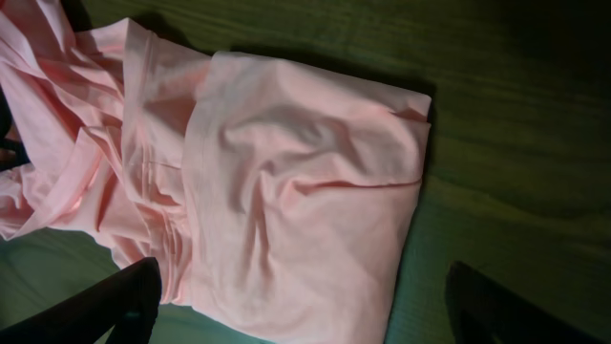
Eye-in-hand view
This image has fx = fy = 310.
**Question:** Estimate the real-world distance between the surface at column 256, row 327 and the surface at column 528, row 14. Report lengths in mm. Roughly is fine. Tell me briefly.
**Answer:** I get 278 mm.

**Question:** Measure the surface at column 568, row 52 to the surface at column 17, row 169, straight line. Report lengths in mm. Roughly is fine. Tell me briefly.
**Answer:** Roughly 483 mm.

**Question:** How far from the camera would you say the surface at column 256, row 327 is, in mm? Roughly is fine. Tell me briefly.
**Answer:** Estimated at 238 mm.

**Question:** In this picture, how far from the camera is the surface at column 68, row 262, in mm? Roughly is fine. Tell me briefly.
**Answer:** Depth: 339 mm.

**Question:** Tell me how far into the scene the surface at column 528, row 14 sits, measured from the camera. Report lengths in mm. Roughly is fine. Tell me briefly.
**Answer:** About 182 mm.

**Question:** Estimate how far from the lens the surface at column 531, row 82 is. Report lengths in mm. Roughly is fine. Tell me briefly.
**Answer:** Roughly 187 mm from the viewpoint.

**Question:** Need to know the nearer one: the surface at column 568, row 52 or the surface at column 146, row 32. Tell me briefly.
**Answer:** The surface at column 568, row 52 is nearer the lens.

